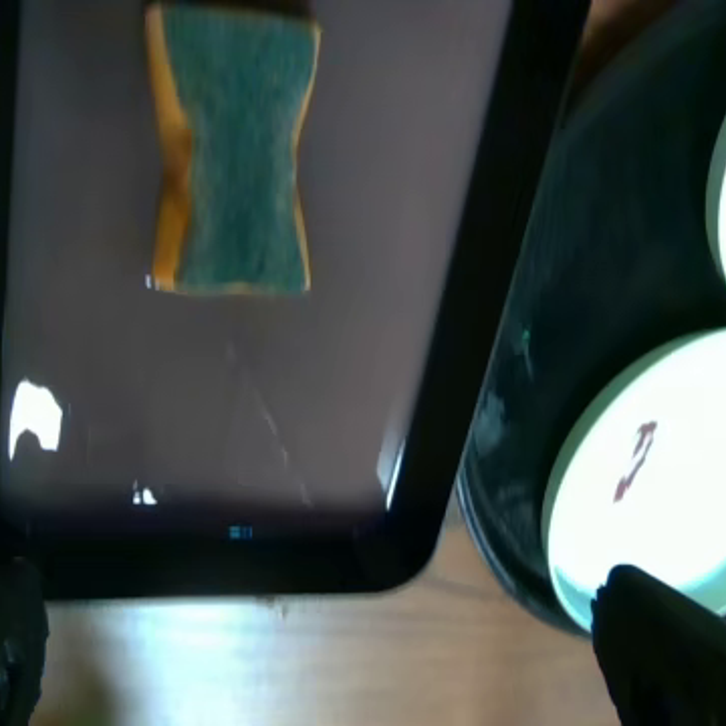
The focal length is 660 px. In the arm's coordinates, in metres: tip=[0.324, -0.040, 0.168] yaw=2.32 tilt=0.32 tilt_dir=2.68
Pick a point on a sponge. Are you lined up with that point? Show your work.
Sponge: at (232, 57)
Where the gripper would land: (186, 303)
Offset right in the image ≈ 0.016 m
Offset up in the image ≈ 0.085 m
Image right, in the arm's axes = (cos(yaw), sin(yaw)) = (cos(2.32), sin(2.32)) = (-0.681, 0.732)
Image up, in the arm's axes = (-sin(yaw), cos(yaw)) = (-0.732, -0.681)
Move = offset right × image right + offset up × image up = 0.016 × (-0.681, 0.732) + 0.085 × (-0.732, -0.681) = (-0.073, -0.046) m
Target = tip + move = (0.324, -0.040) + (-0.073, -0.046) = (0.251, -0.086) m
Distance to move = √((-0.073)² + (-0.046)²) = 0.086 m
Lined up (within 0.02 m)? 0.086 ≥ 0.02, so no
